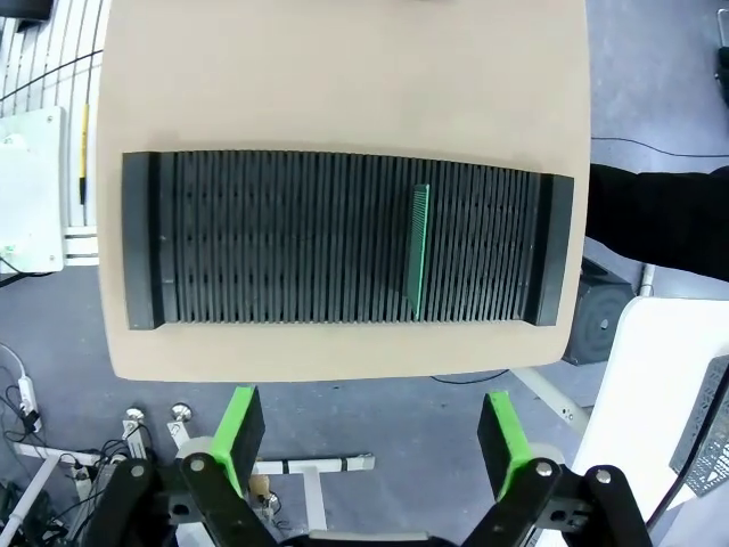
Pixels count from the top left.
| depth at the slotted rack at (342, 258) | 16.5 inches. |
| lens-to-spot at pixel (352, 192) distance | 15.9 inches. |
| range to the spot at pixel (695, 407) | 26.0 inches. |
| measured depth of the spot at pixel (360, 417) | 59.7 inches. |
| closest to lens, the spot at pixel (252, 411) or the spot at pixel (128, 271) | The spot at pixel (252, 411). |
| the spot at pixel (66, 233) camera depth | 19.4 inches. |
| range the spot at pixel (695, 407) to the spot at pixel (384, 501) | 54.4 inches. |
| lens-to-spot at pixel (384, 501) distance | 65.3 inches. |
